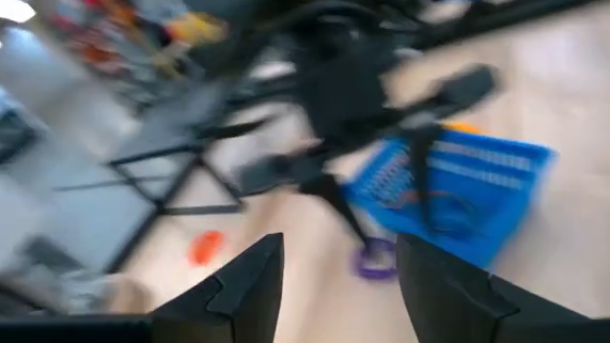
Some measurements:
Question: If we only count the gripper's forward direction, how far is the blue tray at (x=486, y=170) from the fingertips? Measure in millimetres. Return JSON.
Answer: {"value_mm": 223}

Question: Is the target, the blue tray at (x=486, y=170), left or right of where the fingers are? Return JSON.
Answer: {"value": "right"}

